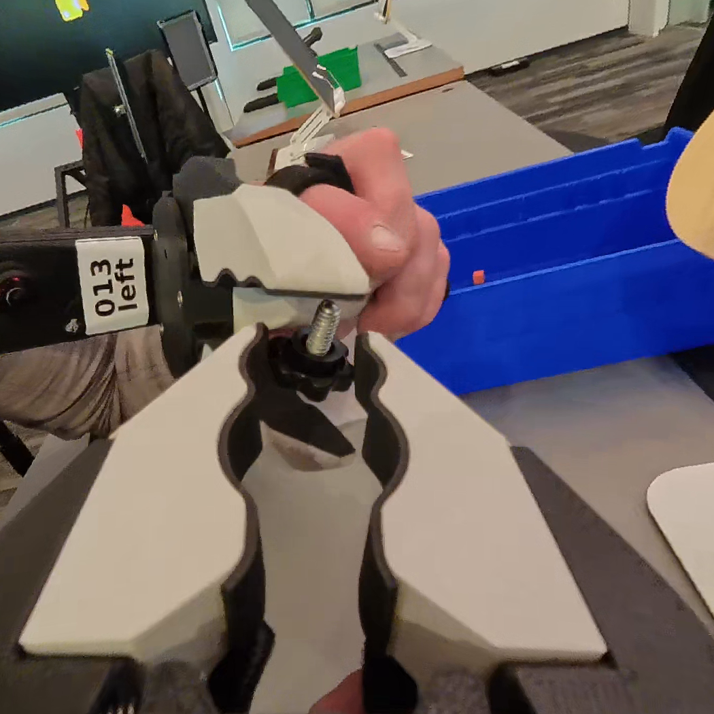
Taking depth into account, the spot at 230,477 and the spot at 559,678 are 5 cm apart.
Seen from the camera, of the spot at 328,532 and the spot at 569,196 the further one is the spot at 569,196.
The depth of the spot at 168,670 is 6 cm.
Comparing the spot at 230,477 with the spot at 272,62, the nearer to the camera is the spot at 230,477.
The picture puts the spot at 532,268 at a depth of 60 cm.
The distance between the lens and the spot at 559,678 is 6 cm.
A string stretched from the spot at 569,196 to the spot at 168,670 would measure 59 cm.
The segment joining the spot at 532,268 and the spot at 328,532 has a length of 38 cm.
